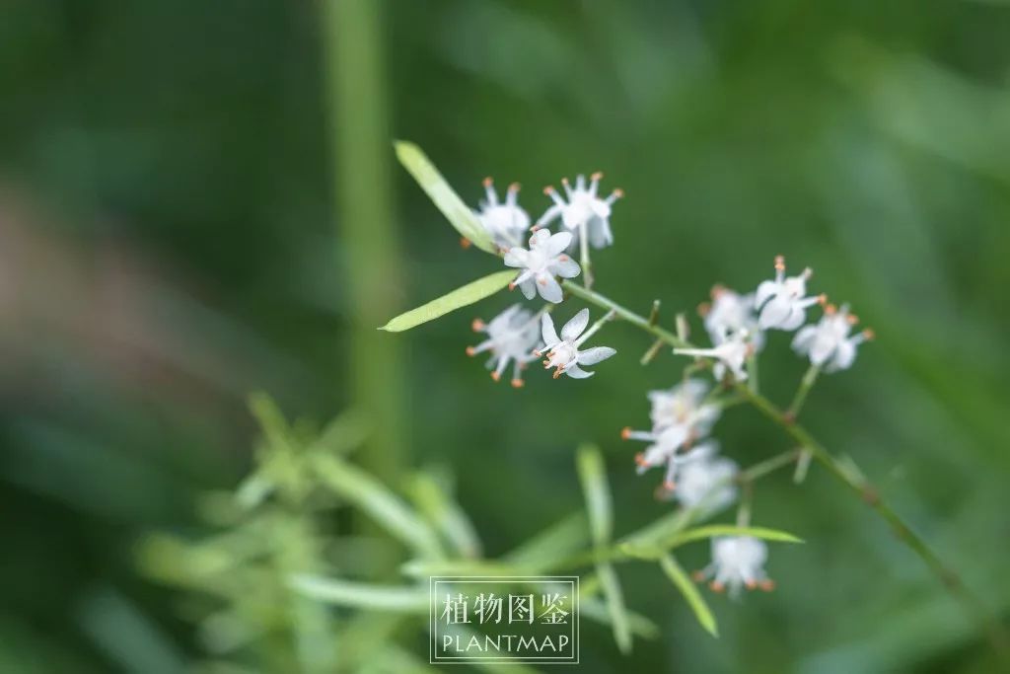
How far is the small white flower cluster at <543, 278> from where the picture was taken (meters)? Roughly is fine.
0.17
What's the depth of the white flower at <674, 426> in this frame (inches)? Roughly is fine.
8
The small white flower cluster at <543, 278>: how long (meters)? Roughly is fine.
0.02
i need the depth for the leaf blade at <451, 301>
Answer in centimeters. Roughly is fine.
17
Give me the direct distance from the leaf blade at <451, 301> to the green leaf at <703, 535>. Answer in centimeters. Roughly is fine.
4
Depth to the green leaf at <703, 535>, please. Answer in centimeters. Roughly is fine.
19
